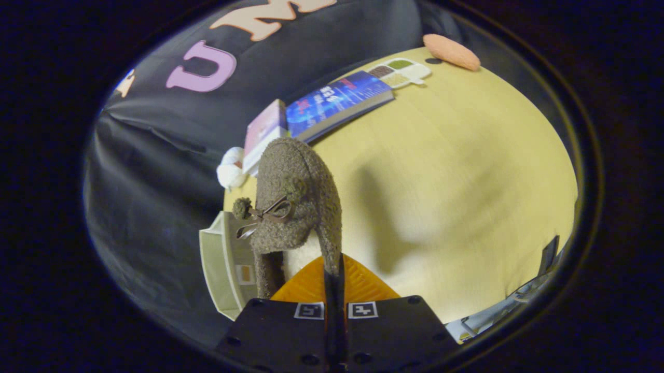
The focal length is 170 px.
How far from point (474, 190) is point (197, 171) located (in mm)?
1093

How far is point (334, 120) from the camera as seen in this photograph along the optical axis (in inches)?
13.92

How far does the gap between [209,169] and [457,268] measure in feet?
3.619

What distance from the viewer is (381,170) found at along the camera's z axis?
30.2 centimetres

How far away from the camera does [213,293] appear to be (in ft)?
0.833

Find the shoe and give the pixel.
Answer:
[296,202]

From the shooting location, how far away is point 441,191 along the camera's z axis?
234 mm

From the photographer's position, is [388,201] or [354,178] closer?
[388,201]

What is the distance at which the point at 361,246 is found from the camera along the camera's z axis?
27.6 cm

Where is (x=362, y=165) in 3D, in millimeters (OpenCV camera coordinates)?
(52, -64, 326)

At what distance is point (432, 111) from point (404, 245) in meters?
0.308

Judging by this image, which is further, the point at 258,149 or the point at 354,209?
the point at 258,149

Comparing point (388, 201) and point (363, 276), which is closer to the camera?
point (363, 276)

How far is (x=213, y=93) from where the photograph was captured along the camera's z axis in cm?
46.0

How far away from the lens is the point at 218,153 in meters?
0.793

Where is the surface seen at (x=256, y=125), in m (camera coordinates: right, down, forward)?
(-0.262, -0.256, 0.471)

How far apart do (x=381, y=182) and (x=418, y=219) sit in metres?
0.100

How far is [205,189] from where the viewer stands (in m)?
0.709
